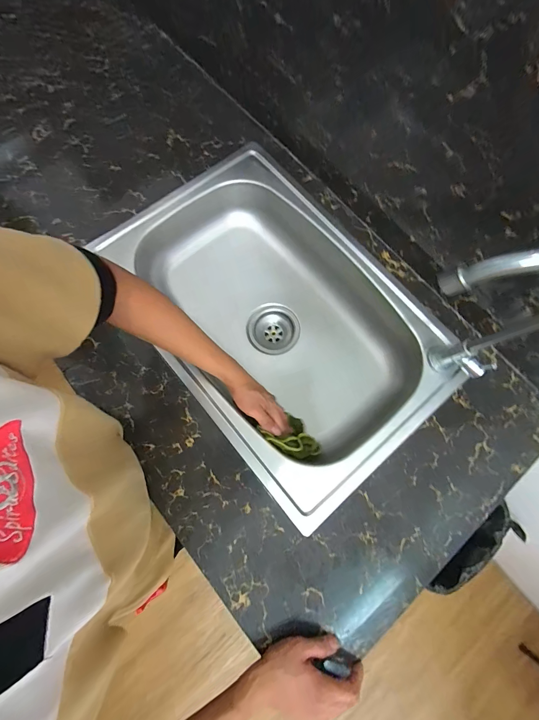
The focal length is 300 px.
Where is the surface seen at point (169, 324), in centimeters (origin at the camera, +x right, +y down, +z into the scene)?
(-13.1, -4.6, 39.1)

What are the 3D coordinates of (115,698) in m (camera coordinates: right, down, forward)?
(-0.527, 1.155, 1.023)

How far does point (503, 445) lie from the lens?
18.99 inches

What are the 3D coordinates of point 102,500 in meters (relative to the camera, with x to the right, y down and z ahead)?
(-0.154, 0.129, 0.276)

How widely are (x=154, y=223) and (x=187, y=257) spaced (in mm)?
85

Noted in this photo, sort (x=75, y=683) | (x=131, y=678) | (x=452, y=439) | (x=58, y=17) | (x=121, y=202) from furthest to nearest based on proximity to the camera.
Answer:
(x=131, y=678) → (x=58, y=17) → (x=121, y=202) → (x=452, y=439) → (x=75, y=683)

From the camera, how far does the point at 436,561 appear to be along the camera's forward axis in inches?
17.14

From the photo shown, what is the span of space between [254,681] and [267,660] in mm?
25

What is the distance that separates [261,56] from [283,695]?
3.093ft

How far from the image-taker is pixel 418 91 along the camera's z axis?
371 millimetres

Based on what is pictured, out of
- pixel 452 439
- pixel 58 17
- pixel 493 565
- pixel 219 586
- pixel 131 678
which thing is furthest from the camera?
pixel 493 565

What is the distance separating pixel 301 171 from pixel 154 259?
0.342 meters

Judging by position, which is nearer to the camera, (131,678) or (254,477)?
(254,477)

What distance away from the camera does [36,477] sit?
20.1 centimetres

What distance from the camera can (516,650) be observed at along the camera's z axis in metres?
1.133

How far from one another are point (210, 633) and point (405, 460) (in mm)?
1148

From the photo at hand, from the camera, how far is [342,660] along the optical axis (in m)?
0.406

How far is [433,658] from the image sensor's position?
1.123 metres

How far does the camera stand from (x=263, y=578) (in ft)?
1.391

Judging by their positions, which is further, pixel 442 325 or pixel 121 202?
pixel 121 202

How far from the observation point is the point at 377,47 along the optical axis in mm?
373

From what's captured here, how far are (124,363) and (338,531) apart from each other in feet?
1.398

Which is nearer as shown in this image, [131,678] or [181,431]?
[181,431]
